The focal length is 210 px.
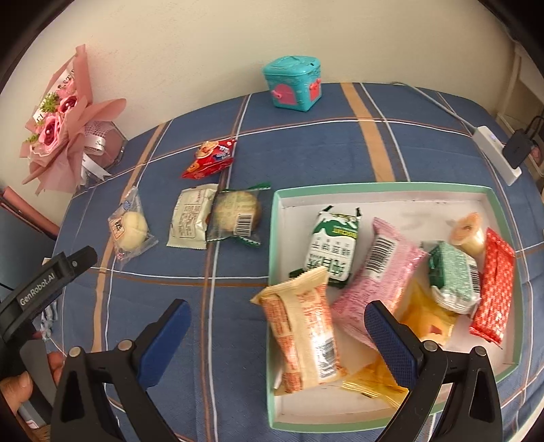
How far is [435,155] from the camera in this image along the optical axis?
21.8cm

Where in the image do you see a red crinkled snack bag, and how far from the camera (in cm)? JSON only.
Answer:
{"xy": [210, 158], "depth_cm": 23.8}

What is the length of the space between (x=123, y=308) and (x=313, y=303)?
0.878 ft

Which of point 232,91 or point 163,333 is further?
point 232,91

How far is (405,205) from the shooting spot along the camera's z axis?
0.204 m

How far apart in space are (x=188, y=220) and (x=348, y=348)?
226 millimetres

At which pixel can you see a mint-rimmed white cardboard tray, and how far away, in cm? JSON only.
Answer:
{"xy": [381, 188], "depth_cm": 19.5}

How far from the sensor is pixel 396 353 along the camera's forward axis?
0.217ft

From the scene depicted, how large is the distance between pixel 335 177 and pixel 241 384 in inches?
9.88

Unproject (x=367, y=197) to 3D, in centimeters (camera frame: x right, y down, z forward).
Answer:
(9.9, -4.5, 20.9)

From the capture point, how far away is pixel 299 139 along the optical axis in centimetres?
27.1

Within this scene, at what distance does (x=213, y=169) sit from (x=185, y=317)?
0.206 metres

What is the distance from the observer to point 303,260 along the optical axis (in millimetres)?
206

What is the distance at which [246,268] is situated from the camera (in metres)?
0.219

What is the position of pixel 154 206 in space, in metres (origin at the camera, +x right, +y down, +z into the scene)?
(-0.191, -0.052, 0.288)

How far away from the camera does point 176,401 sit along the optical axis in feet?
0.557

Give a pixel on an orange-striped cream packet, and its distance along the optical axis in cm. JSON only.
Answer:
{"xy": [302, 336], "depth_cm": 13.5}

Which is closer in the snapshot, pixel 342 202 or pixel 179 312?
pixel 179 312

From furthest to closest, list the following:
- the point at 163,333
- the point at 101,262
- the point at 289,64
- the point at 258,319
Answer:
the point at 101,262 → the point at 289,64 → the point at 258,319 → the point at 163,333

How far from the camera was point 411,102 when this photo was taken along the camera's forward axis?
10.63 inches
